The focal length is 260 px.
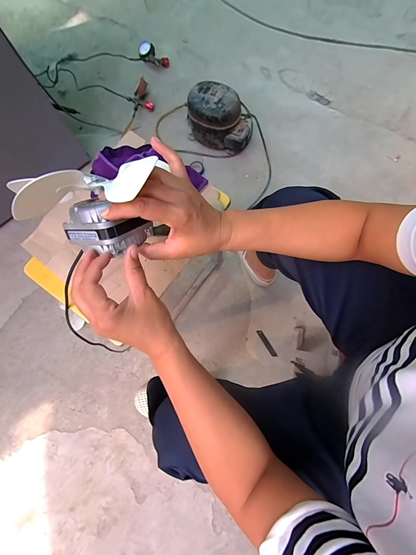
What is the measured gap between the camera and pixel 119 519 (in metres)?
0.751

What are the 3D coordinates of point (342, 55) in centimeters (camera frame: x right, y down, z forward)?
(53.6, -88.3, 102.8)

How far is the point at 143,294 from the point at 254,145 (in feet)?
2.881

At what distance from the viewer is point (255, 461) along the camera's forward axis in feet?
0.973

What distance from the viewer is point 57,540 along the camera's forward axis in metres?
0.747

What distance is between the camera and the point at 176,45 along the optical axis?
109.1cm

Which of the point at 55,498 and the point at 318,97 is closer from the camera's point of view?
the point at 55,498

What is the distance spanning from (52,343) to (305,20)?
5.126 ft

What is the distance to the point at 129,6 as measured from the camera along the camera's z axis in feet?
3.633

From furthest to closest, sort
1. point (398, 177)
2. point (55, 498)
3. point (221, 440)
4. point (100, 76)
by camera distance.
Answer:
1. point (100, 76)
2. point (398, 177)
3. point (55, 498)
4. point (221, 440)

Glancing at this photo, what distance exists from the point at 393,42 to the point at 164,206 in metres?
1.336

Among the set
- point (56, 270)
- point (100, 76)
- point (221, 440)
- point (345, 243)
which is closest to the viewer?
point (221, 440)

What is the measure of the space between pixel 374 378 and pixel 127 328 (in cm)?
28.5

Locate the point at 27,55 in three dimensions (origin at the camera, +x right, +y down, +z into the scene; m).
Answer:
(-0.773, -0.950, 1.108)

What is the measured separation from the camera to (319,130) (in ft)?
3.280

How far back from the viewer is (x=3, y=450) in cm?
80.4

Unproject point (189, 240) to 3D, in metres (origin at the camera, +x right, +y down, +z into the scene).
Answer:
(-0.022, -0.044, 0.312)

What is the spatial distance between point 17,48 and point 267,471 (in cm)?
170.8

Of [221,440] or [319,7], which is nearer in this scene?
[221,440]

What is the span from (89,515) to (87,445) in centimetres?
18.5

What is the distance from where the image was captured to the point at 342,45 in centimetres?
102.8

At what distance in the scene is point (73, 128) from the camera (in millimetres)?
1009
